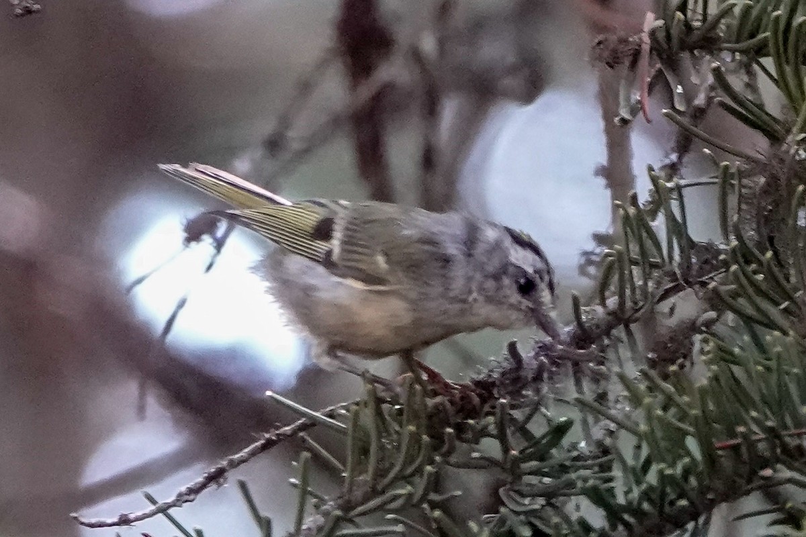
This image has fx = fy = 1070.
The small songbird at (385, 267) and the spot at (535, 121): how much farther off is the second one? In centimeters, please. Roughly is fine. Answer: 8
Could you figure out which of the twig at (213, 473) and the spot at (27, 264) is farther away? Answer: spot at (27, 264)
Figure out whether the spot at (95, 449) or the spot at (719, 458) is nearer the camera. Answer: spot at (719, 458)
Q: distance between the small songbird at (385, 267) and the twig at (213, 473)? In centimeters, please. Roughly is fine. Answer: 6
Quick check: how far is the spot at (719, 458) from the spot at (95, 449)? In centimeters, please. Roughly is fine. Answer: 20
